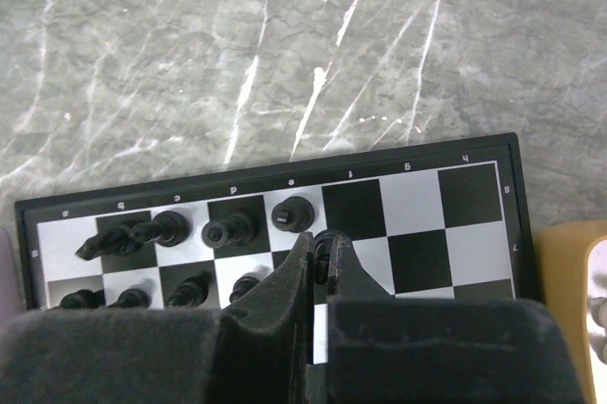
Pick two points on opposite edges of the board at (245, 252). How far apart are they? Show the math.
True size ≈ 27.9 cm
Opposite edges: (25, 281), (527, 215)
Apparent size = √((527 − 25)² + (281 − 215)²) = 506 px
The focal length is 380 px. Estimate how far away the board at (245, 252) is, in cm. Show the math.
Depth = focal length × true size / apparent size = 380 × 27.9 / 506 = 21.0 cm
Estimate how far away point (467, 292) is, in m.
0.204
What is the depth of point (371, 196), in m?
0.205
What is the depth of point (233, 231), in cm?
19.1
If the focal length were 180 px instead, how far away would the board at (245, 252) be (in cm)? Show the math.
Depth = focal length × true size / apparent size = 180 × 27.9 / 506 = 9.9 cm
